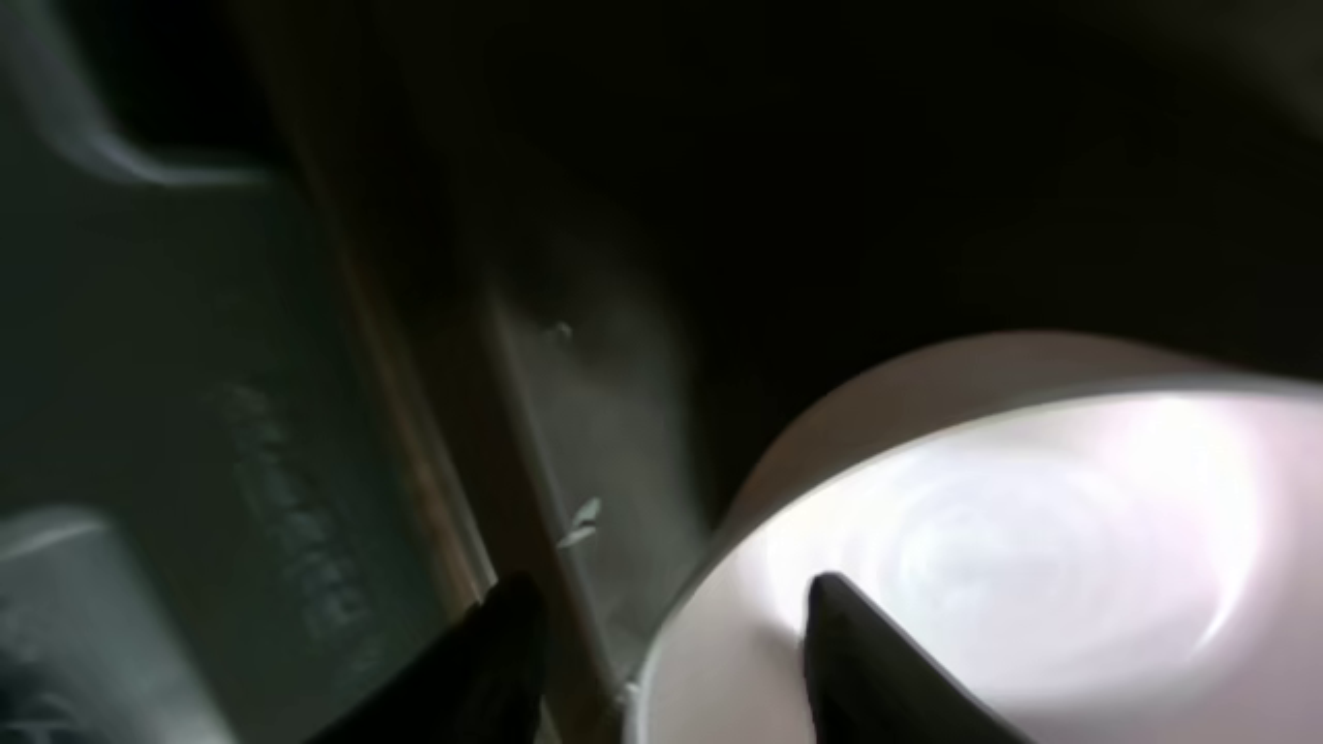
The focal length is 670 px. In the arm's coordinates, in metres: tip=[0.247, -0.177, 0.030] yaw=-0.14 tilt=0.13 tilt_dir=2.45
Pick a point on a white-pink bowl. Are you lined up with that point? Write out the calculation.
White-pink bowl: pixel (1034, 540)
Where the gripper would land: (684, 477)
Gap right in the image ~ 0.065 m
Gap up in the image ~ -0.007 m
Image right, in the arm's axes = (cos(yaw), sin(yaw)) = (cos(-0.14), sin(-0.14)) = (0.990, -0.140)
Image up, in the arm's axes = (-sin(yaw), cos(yaw)) = (0.140, 0.990)
Move = gap right * image right + gap up * image up = 0.065 * (0.990, -0.140) + (-0.007) * (0.140, 0.990) = (0.063, -0.016) m
Goal = tip + move = (0.247, -0.177) + (0.063, -0.016) = (0.310, -0.193) m
Distance to move = sqrt(0.063**2 + (-0.016)**2) = 0.065 m
Lined up (within 0.02 m)? 0.065 >= 0.02, so no
